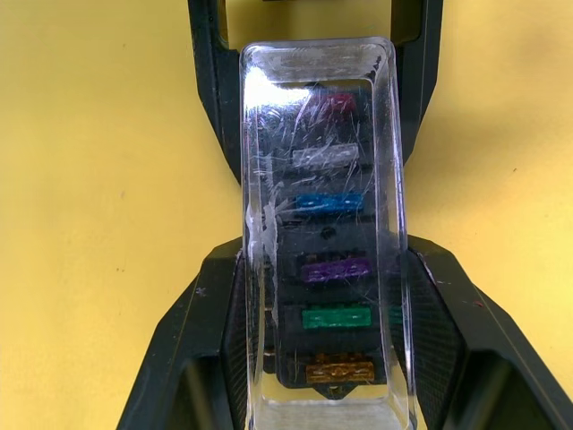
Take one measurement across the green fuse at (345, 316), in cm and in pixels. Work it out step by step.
Actual size ≈ 1.7 cm
Endpoints: (303, 319), (370, 315)
Size in pixels = √((370 − 303)² + (319 − 315)²) = 67 px
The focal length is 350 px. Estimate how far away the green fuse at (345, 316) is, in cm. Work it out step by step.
Distance from the camera = focal length × actual size ÷ size in pixels = 350 × 1.7 ÷ 67 = 8.9 cm
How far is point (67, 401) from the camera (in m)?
0.131
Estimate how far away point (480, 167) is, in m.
0.127
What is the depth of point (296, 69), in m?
0.093
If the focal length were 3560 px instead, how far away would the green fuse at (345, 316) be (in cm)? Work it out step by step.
Distance from the camera = focal length × actual size ÷ size in pixels = 3560 × 1.7 ÷ 67 = 90.3 cm
